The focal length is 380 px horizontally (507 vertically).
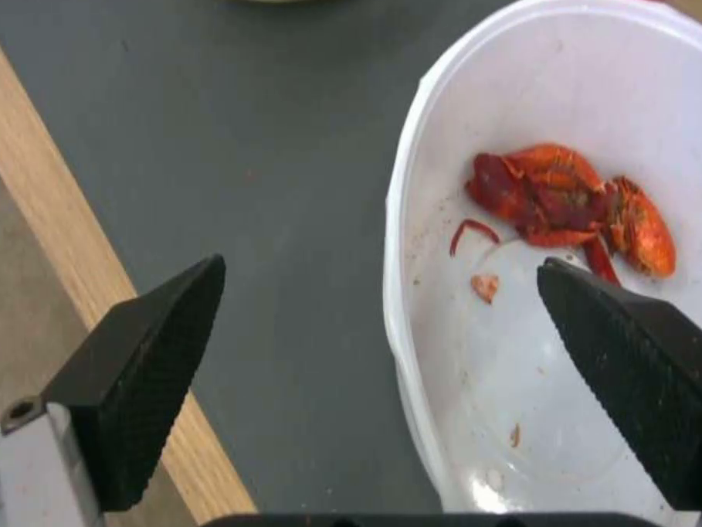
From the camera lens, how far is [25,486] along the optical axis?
0.190 feet

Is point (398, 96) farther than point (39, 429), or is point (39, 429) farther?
point (398, 96)

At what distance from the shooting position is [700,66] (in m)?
0.190

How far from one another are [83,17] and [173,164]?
115 mm

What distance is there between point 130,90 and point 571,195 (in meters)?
0.294

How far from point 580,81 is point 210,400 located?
9.47 inches

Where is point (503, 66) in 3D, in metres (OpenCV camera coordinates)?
(0.078, -0.075, 0.192)

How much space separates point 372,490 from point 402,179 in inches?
4.86

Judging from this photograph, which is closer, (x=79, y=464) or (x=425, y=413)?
(x=79, y=464)

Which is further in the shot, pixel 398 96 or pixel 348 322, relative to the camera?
pixel 398 96

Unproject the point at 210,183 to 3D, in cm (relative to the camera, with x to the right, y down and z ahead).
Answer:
(-8.8, -3.8, 23.5)

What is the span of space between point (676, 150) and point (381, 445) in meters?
0.209

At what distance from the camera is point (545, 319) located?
0.231 m

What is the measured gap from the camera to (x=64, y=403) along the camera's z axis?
0.220 ft

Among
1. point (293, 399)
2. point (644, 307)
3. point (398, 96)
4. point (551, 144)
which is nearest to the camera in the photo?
point (644, 307)

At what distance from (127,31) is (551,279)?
0.293 metres

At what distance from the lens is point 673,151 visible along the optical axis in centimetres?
21.4

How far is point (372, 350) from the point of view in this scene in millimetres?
215

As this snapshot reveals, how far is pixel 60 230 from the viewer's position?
0.714 feet

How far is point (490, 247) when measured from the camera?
24.0cm

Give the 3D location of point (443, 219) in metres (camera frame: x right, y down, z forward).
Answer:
(0.060, -0.021, 0.242)

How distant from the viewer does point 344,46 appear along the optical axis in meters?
0.279

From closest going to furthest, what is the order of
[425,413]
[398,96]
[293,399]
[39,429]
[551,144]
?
[39,429]
[425,413]
[293,399]
[551,144]
[398,96]
